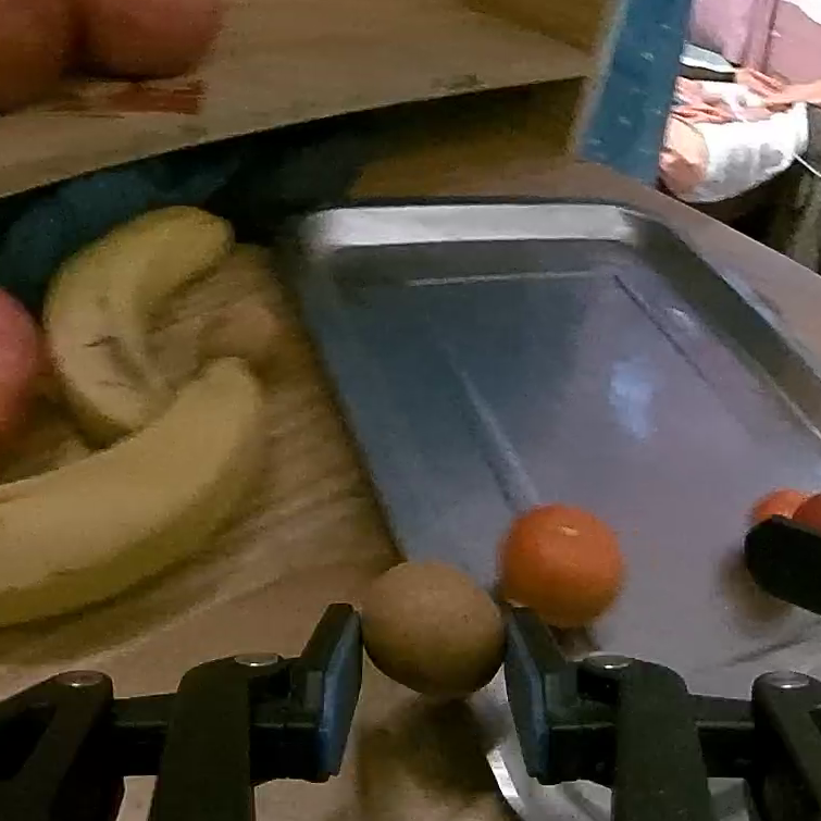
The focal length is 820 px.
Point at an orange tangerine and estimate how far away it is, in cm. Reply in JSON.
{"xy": [561, 562], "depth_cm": 19.9}
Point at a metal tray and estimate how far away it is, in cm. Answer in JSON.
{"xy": [577, 337], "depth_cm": 32.5}
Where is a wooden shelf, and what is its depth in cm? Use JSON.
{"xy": [316, 44], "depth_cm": 36.9}
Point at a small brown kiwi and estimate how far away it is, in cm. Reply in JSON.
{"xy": [433, 627], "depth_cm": 14.1}
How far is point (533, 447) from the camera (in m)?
0.270
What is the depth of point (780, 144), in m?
1.827
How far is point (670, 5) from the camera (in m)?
0.564
